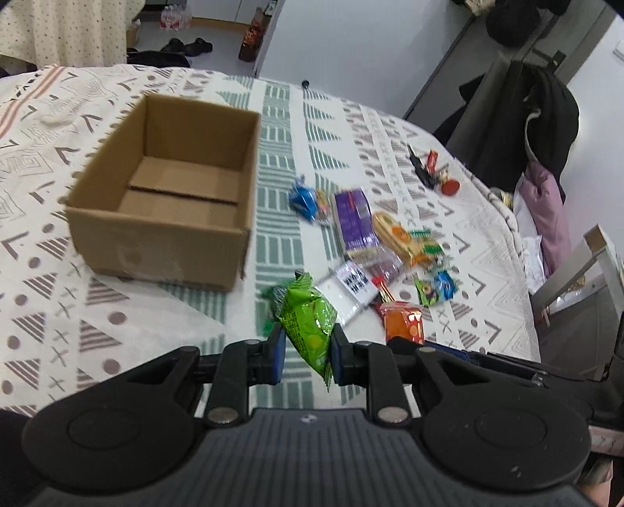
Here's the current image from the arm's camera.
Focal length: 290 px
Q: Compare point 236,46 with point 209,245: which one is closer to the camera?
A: Point 209,245.
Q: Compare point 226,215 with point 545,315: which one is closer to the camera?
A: Point 226,215.
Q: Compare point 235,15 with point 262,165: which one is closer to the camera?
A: Point 262,165.
